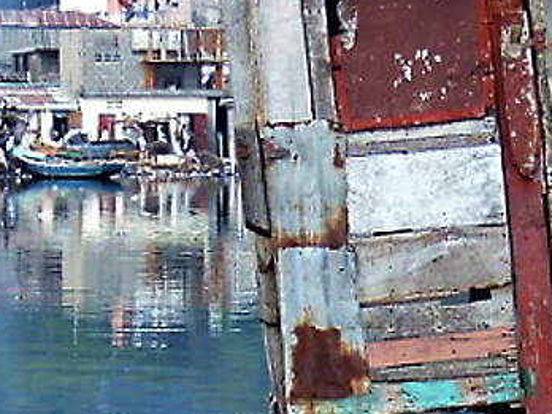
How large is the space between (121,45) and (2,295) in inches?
1904

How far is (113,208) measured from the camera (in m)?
51.2

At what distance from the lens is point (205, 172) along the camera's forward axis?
69.4 metres

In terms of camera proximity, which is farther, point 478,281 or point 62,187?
point 62,187

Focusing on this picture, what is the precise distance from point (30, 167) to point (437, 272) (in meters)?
56.4

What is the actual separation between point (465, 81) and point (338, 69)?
2.10 feet

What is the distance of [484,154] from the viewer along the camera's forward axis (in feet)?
36.7

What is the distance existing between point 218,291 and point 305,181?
18.8 meters

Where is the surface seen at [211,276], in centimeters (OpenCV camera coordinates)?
(-91, 99, 3217)

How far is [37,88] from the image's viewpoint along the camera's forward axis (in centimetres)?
7923

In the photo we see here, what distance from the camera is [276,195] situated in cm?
1114

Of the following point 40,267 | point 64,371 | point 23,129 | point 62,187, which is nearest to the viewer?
point 64,371

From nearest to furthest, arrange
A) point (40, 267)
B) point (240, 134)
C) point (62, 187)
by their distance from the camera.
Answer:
point (240, 134)
point (40, 267)
point (62, 187)

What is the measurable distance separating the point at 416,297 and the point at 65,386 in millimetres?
10217

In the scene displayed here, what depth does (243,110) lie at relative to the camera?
11.1m

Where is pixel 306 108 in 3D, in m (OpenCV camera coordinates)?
(0.15, -0.48, 11.10)

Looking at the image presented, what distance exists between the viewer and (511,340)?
1127cm

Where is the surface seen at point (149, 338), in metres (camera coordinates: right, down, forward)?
(-1.37, 1.44, 24.64)

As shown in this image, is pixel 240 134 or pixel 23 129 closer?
pixel 240 134

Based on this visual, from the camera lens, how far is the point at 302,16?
36.3ft

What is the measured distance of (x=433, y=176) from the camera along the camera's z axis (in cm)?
1121

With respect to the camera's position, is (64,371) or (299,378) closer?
(299,378)

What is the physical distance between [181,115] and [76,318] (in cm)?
4822
